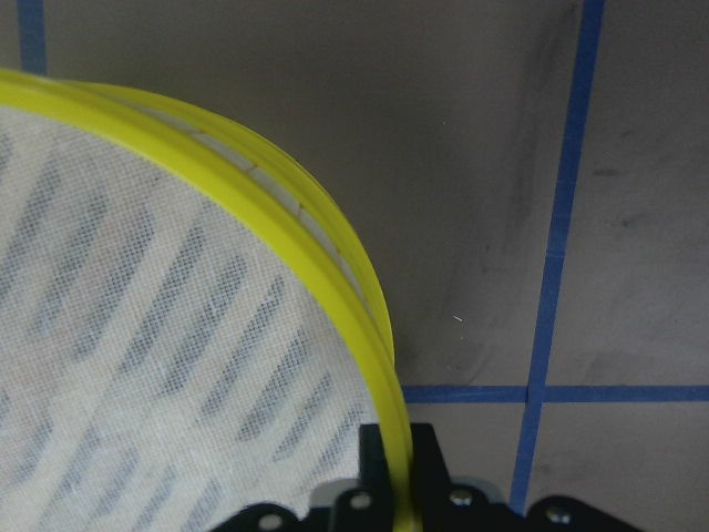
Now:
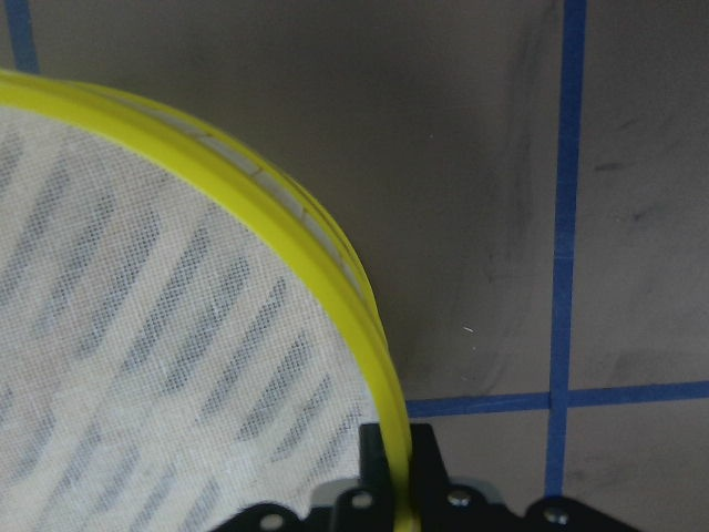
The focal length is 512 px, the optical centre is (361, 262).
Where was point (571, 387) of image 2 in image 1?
[547, 383]
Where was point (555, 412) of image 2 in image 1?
[531, 406]
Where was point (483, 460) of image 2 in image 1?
[458, 450]
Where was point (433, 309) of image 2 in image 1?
[426, 296]
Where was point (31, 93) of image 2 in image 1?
moved
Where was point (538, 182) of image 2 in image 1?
[540, 180]
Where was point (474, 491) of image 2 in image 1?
on the gripper
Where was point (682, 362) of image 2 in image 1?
[651, 366]
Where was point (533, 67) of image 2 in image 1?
[547, 66]
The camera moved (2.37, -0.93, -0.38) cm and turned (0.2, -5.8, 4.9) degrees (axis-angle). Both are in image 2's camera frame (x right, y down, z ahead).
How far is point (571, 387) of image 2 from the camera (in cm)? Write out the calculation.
Same point in image 1: (547, 383)
Lens distortion: small
With the camera's turn undone = (547, 383) rotated by (-0.2, 5.8, -4.9) degrees = (619, 371)
Shift in x = 619 - 571 = 48 px
Pixels from centre = 619 - 361 = 258 px
Depth = (focal length · move right - pixels from centre · move ahead) / shift = (512 · 2.37 - 258 · (-0.38)) / 48 = (1213.44 - (-98.04)) / 48 = 1311.48 / 48 = 27.3 cm
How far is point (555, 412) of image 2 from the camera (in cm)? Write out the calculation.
Same point in image 1: (531, 406)
Lens distortion: small
With the camera's turn undone = (531, 406) rotated by (-0.2, 5.8, -4.9) degrees = (603, 396)
Shift in x = 603 - 555 = 48 px
Pixels from centre = 603 - 361 = 242 px
Depth = (focal length · move right - pixels from centre · move ahead) / shift = (512 · 2.37 - 242 · (-0.38)) / 48 = (1213.44 - (-91.96)) / 48 = 1305.4 / 48 = 27.2 cm
